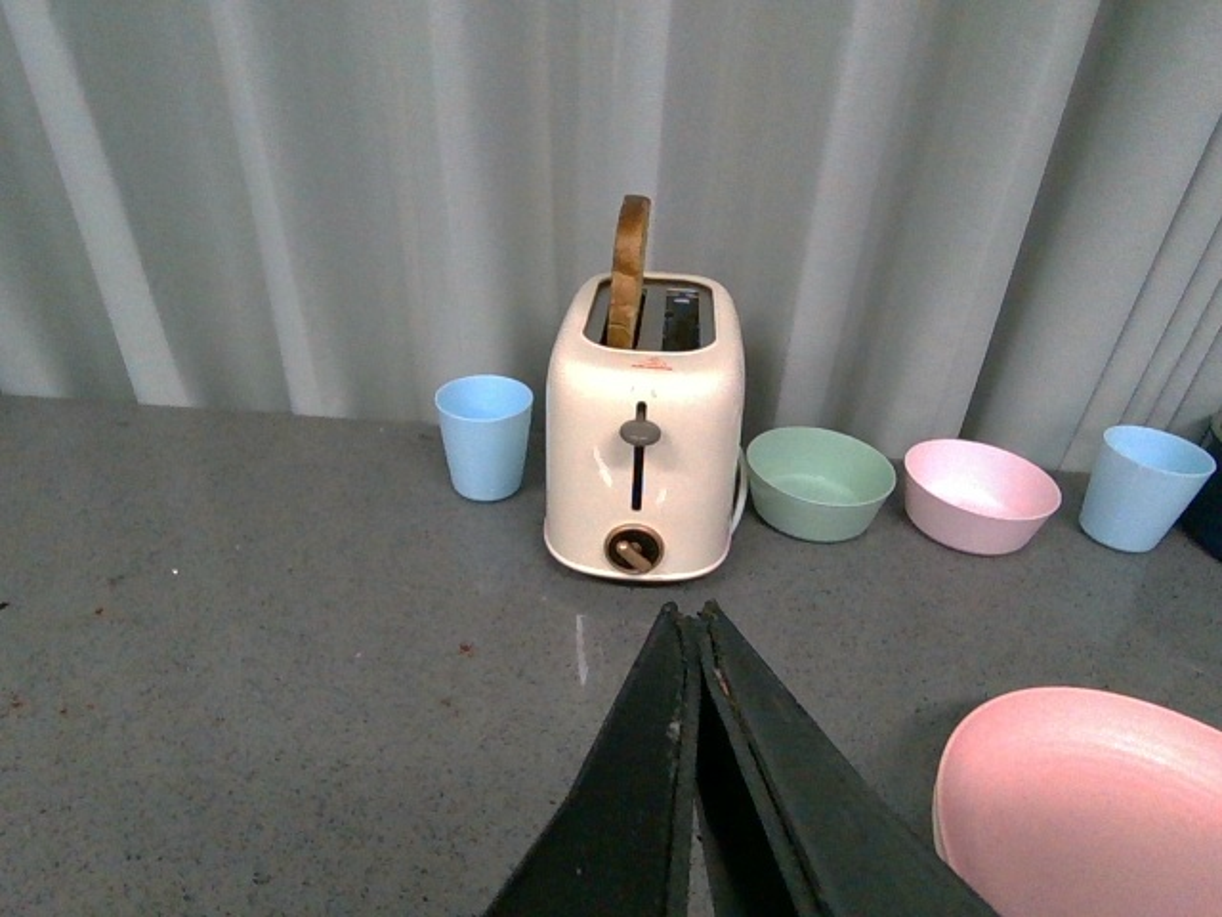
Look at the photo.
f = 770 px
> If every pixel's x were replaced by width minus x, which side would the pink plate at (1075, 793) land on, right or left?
left
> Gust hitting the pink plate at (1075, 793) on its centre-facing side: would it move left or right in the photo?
right
